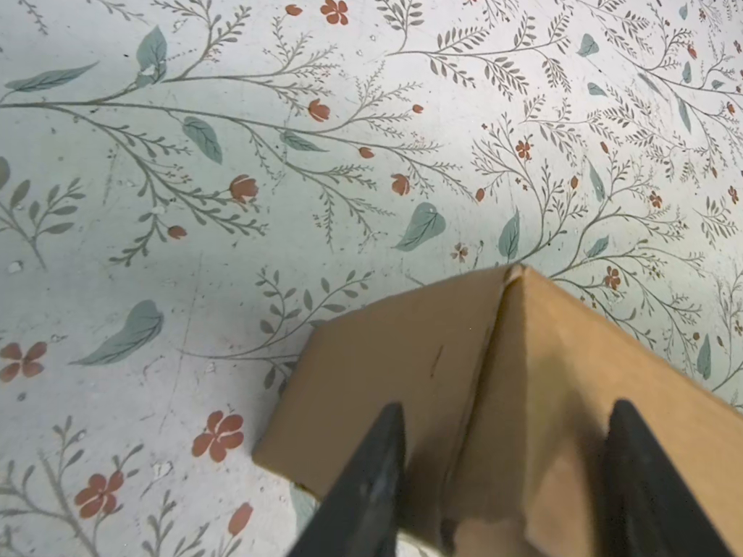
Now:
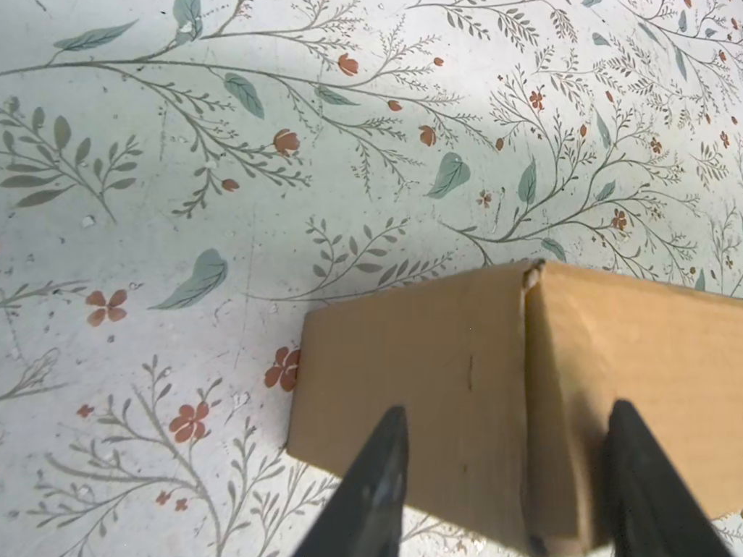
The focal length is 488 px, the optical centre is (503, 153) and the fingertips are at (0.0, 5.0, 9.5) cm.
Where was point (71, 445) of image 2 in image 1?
out of view
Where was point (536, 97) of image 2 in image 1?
[523, 146]
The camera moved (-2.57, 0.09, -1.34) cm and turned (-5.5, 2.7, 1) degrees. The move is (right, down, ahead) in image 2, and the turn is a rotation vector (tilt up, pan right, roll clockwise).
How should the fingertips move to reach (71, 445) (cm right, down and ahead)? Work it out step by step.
In image 1: out of view, so can't triangulate
Estimated depth ≈ 15.9 cm
Right of the camera ≈ -14.2 cm
Down from the camera ≈ 9.0 cm
From the fingertips = (right, down, depth) − fingertips = (-14.2, 9.0, 15.9) − (0.0, 5.0, 9.5) = (-14.2, 4.0, 6.4) cm
Between the fingers? no
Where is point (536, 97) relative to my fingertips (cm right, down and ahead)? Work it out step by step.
In image 1: (523, 146)
Lens distortion: small
With the camera's turn undone = (523, 146) rotated by (5.5, -2.7, -1) degrees = (499, 99)
Parallax in x = 499 − 536 = -37 px
Pixels from centre = 499 − 503 = -4 px
Depth = (focal length × move right − pixels from centre × move ahead) ÷ parallax = (488 × (-2.57) − (-4) × (-1.34)) ÷ (-37) = (-1254.16 − 5.36) ÷ (-37) = -1259.52 ÷ (-37) = 34.0 cm
Right of the camera ≈ 2.3 cm
Down from the camera ≈ -3.7 cm
From the fingertips = (right, down, depth) − fingertips = (2.3, -3.7, 34.0) − (0.0, 5.0, 9.5) = (2.3, -8.7, 24.5) cm
Between the fingers? no
